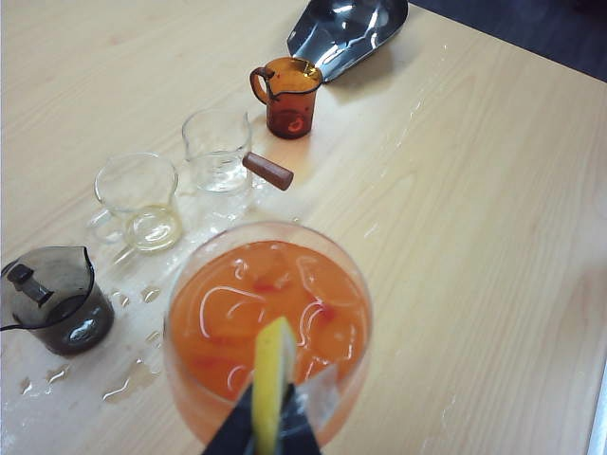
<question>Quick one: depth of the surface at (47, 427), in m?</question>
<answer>0.283 meters.</answer>
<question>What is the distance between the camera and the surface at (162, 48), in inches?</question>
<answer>20.7 inches.</answer>
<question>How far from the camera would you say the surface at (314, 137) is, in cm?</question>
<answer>46.5 centimeters.</answer>
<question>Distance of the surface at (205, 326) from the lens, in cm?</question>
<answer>14.2 centimeters.</answer>
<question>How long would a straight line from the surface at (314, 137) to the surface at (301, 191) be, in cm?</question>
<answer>7.8 centimeters.</answer>
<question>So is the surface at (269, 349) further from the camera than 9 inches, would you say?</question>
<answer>No.</answer>
